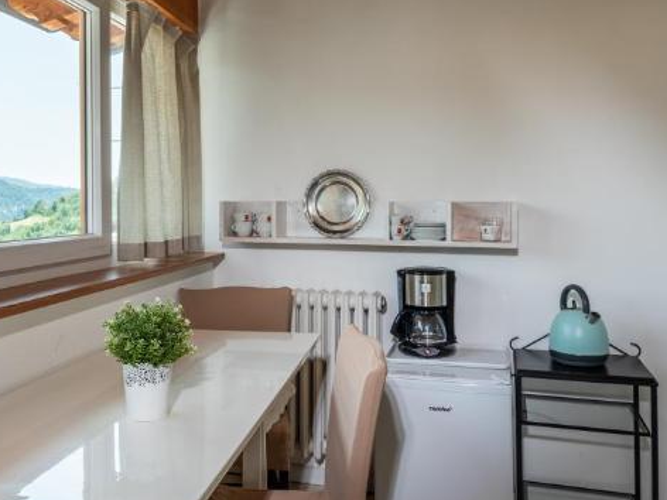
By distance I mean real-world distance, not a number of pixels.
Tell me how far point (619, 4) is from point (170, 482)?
93.8 inches

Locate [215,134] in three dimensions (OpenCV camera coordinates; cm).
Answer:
(-56, -54, 272)

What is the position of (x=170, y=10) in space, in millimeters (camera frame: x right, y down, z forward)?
(-686, -1000, 2377)

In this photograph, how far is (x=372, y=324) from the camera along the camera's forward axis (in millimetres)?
2604

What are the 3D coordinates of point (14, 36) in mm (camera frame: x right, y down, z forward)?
(-966, -649, 1685)

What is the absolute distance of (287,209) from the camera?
106 inches

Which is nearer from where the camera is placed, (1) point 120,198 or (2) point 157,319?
(2) point 157,319

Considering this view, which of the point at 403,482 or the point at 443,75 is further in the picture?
the point at 443,75

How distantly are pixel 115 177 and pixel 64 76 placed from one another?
0.43 metres

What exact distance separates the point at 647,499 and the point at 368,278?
1.32 metres

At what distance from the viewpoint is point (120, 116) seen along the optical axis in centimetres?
216

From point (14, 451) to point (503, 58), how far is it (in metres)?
2.22

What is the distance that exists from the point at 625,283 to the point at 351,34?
4.92 ft

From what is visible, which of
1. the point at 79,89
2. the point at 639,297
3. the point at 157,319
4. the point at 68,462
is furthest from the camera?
the point at 639,297

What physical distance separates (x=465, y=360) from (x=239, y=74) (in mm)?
1567

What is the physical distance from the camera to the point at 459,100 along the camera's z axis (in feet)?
8.31

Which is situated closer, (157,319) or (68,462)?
(68,462)

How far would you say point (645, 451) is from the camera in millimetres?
2533

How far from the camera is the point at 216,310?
2.43 m

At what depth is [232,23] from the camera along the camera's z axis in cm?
269

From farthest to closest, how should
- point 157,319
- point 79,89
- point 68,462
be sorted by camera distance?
point 79,89
point 157,319
point 68,462

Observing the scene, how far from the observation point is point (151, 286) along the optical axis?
7.15 ft

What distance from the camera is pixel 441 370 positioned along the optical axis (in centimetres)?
218
